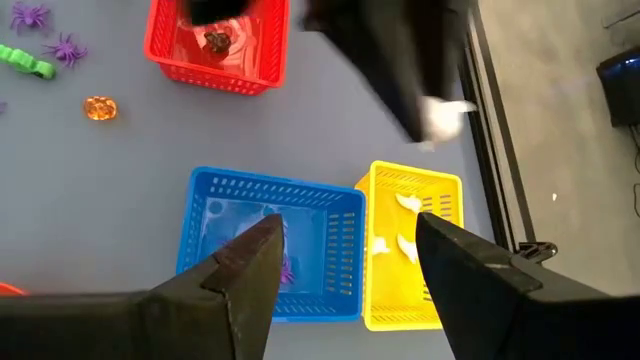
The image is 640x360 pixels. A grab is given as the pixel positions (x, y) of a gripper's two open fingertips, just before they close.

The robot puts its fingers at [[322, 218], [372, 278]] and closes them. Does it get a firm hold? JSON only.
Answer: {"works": true}

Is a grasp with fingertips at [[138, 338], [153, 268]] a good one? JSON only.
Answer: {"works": false, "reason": "misses"}

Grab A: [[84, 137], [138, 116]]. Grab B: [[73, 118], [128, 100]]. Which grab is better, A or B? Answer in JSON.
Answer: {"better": "B", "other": "slips"}

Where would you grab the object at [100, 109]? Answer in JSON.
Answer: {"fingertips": [[73, 118], [128, 99]]}

